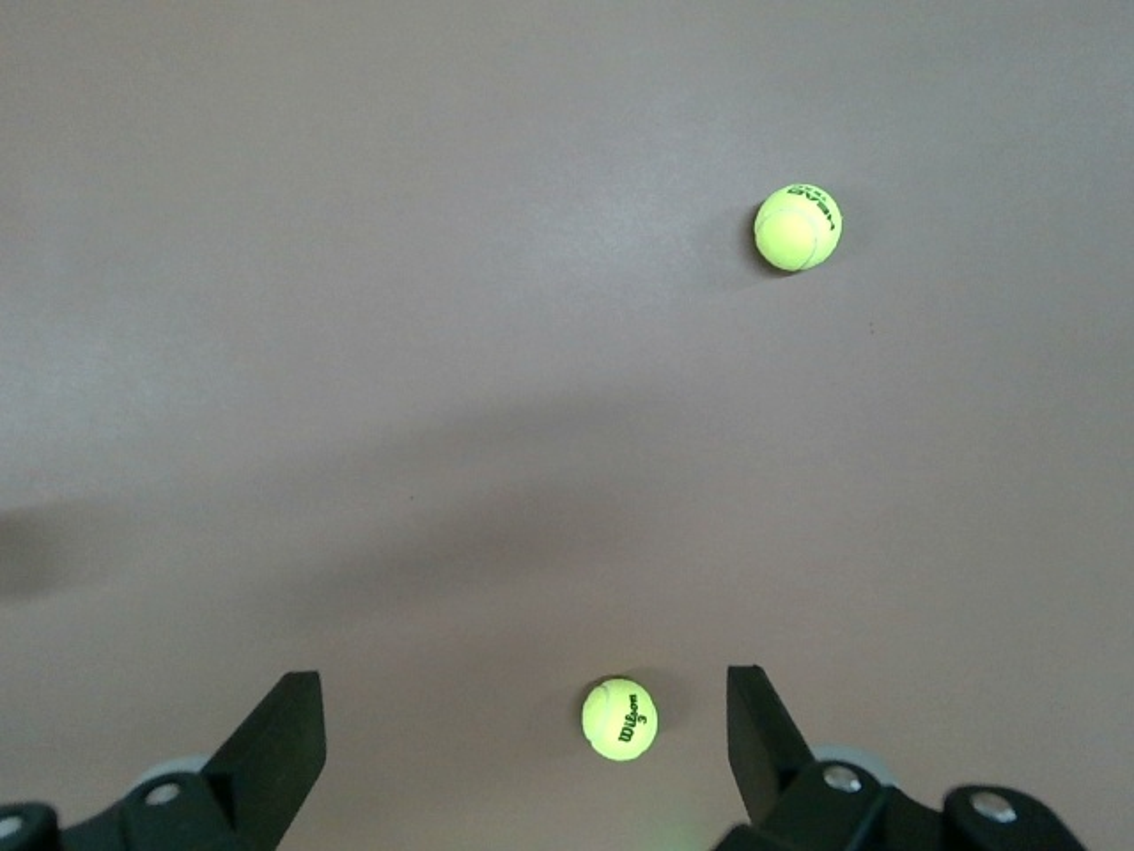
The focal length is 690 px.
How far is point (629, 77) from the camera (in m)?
0.56
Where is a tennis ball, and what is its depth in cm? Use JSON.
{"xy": [798, 226], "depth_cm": 52.6}
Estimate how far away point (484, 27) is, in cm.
55.5
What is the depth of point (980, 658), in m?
0.65
